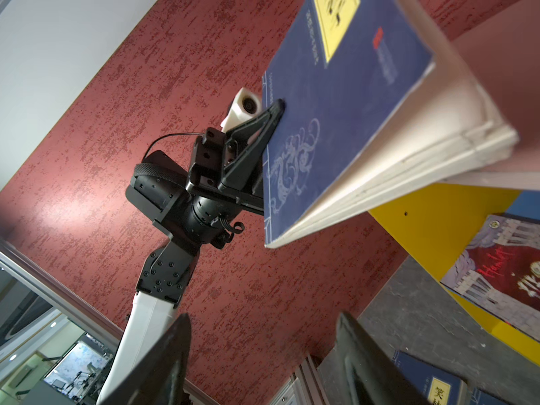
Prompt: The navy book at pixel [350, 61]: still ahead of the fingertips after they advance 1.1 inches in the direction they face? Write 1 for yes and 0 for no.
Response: 1

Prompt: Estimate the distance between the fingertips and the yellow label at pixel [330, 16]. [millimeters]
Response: 169 millimeters.

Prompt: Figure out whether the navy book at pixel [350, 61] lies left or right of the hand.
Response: Right.

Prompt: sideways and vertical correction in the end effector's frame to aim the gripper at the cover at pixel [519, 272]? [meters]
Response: 0.344 meters to the right, 0.130 meters down.

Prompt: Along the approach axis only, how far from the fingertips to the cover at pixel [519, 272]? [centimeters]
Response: 16.1 centimeters.

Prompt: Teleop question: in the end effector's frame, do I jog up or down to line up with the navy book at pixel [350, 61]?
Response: Up.

